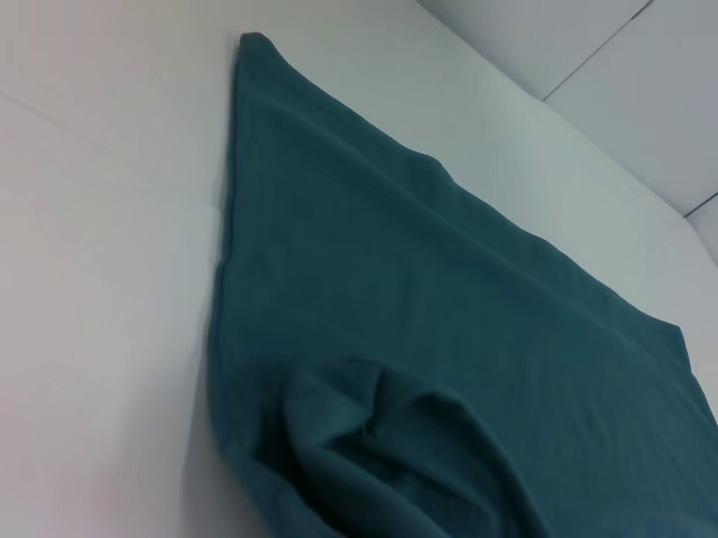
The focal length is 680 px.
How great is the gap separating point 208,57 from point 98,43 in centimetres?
8.2

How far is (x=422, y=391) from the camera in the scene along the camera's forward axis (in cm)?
35.3

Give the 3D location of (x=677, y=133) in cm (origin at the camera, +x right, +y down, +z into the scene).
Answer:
(47.7, -20.5, 101.1)

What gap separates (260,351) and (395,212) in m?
0.196

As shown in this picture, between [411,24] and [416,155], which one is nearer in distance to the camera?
[416,155]

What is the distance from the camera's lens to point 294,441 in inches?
10.67

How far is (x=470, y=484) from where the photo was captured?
1.110 feet

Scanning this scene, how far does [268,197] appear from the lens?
375 mm

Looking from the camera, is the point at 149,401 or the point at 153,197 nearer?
the point at 149,401

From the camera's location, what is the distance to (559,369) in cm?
48.2

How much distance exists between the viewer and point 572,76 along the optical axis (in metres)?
0.923

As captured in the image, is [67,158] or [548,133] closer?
[67,158]

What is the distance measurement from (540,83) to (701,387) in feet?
1.497

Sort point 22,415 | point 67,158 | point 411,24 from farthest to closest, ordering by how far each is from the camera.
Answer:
1. point 411,24
2. point 67,158
3. point 22,415

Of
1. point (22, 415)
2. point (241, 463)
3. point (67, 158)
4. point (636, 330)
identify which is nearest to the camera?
point (22, 415)

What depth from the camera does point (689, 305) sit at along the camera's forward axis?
82.0 cm

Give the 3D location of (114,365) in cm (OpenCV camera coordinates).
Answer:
(-8.5, 3.4, 24.9)

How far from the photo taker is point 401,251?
437 millimetres

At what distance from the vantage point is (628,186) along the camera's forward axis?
990mm

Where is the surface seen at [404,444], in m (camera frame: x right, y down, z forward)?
(0.025, 0.081, 0.323)

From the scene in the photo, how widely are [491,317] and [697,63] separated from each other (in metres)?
0.669

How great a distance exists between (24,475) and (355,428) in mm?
141

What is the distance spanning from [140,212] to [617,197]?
75.4 centimetres
